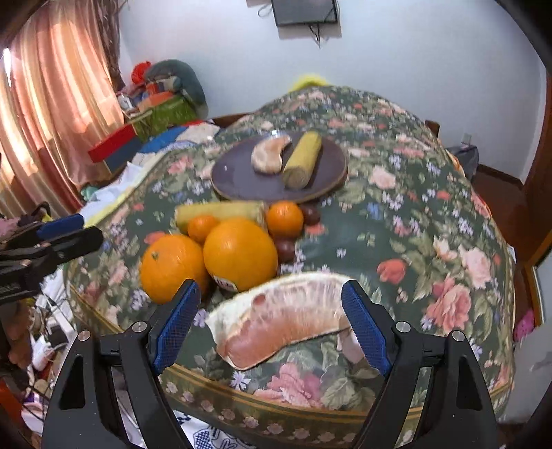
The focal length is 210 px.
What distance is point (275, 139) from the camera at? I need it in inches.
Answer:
13.0 inches
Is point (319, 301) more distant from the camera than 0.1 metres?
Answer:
yes
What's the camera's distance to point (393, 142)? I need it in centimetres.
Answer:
35.1 centimetres
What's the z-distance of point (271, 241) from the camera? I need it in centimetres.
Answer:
17.6 centimetres
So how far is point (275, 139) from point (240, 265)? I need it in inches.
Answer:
9.9 inches
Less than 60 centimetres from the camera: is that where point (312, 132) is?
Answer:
yes
